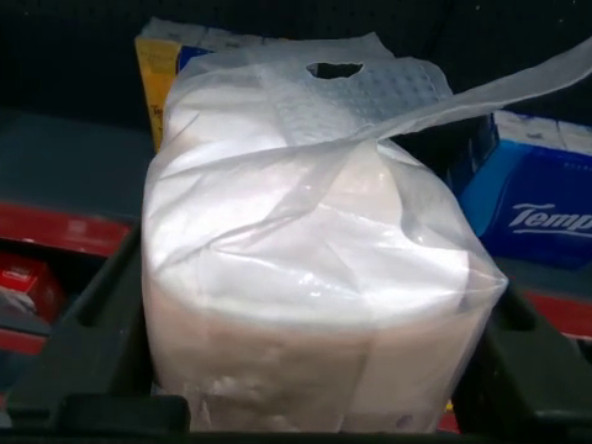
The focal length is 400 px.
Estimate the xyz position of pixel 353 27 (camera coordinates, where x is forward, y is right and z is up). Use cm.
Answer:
(51.6, 7.1, 24.4)

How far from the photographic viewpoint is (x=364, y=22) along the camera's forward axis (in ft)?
1.675

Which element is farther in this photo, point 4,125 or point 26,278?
point 26,278

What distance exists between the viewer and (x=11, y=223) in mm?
398

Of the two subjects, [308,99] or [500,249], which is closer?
[308,99]

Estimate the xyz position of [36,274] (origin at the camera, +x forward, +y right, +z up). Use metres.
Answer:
(0.663, -0.452, -0.092)

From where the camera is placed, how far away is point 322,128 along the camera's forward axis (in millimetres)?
98

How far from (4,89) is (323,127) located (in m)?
0.566

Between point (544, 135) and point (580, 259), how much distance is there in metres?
0.163

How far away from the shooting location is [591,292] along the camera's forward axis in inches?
17.00

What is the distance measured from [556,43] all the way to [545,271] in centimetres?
28.7

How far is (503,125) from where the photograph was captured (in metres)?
0.337

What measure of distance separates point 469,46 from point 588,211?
275mm

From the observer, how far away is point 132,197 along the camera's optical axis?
41.8cm

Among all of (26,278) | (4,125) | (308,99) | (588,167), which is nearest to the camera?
(308,99)

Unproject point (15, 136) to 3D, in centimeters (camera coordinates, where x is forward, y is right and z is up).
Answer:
(45.0, -33.3, 10.2)

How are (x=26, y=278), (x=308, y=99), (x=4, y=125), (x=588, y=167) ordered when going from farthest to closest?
1. (x=26, y=278)
2. (x=4, y=125)
3. (x=588, y=167)
4. (x=308, y=99)

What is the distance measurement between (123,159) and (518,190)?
398 millimetres

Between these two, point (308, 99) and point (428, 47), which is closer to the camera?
point (308, 99)

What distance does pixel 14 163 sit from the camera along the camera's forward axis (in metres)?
0.424

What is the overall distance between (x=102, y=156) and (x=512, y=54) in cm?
52.2

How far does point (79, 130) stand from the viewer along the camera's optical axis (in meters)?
0.471

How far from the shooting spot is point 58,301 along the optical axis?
2.444ft
